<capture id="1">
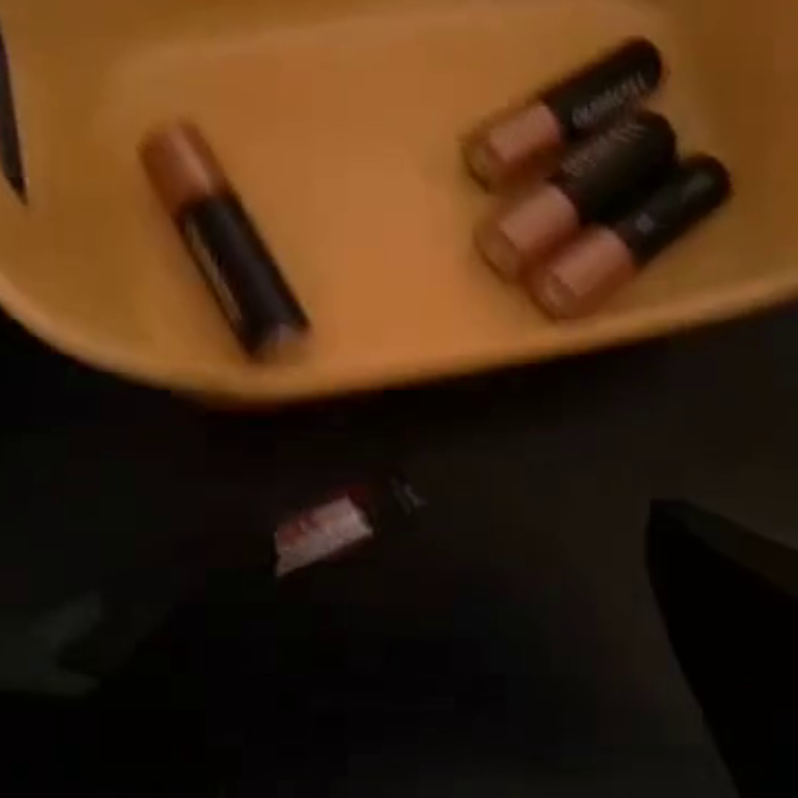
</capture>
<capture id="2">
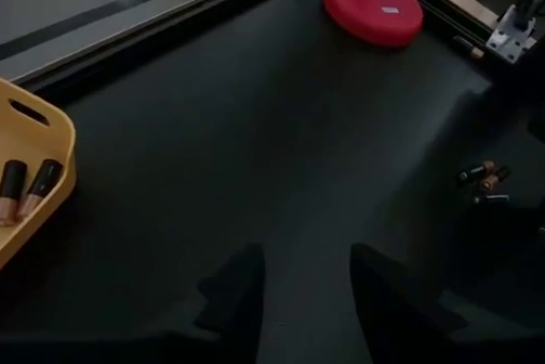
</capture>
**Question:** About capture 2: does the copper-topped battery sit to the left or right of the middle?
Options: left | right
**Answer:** left

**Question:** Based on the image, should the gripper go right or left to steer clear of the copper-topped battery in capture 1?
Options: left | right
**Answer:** left

